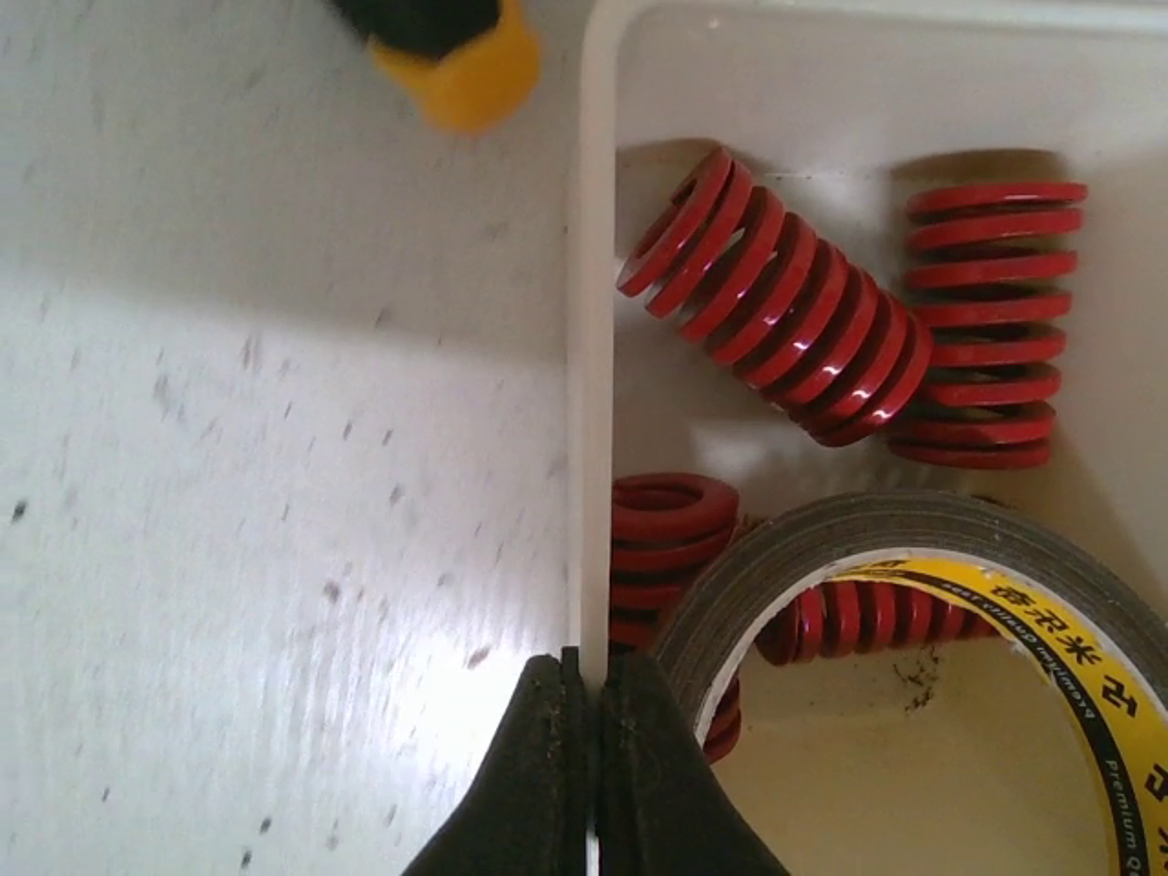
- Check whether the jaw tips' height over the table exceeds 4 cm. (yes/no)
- Yes.
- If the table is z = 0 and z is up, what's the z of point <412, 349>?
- 0.0 cm.
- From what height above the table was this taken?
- 14.7 cm.
